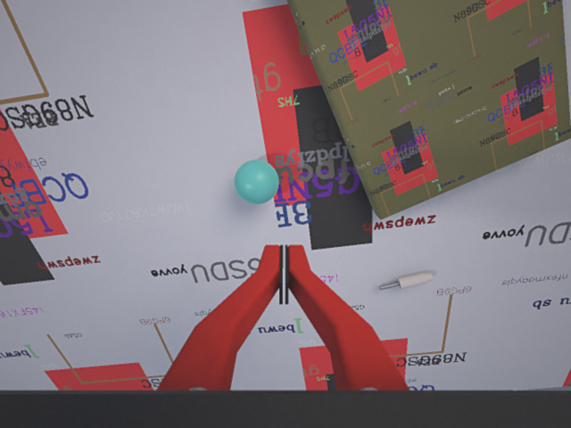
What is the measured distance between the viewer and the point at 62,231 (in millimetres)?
220

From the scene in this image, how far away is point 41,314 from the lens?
25.8 cm

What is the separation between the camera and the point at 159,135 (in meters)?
0.186

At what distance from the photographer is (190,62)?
0.550 ft

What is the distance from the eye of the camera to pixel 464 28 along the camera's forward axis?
0.479ft

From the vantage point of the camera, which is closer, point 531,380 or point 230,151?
point 230,151

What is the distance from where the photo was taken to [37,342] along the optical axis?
10.83 inches

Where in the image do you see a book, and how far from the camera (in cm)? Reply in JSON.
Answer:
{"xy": [438, 87], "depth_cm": 15.8}

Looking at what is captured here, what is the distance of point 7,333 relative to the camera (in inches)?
10.61

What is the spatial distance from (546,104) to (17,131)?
1.191ft

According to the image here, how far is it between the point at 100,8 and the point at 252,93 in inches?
4.03

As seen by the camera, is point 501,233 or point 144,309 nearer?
point 501,233

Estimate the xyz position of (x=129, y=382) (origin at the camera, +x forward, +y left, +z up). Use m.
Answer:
(0.301, 0.184, -0.200)

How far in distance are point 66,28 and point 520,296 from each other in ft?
1.381

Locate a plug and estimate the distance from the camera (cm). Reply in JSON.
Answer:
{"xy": [409, 281], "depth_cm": 22.6}

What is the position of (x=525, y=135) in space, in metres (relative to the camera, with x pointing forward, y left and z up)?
(0.169, -0.159, 0.052)

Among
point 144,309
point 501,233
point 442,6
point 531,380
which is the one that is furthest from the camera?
point 531,380

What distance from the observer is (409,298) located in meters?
0.246

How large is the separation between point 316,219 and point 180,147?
12.0 centimetres

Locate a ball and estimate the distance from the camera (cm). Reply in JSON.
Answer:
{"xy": [256, 182], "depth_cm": 16.8}
